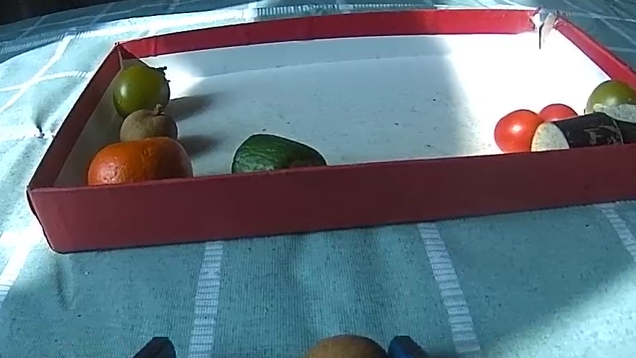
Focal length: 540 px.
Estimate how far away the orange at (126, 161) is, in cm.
22.7
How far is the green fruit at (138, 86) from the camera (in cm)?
31.8
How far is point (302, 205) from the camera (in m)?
0.21
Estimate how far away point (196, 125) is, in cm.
30.3
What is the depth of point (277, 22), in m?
0.35
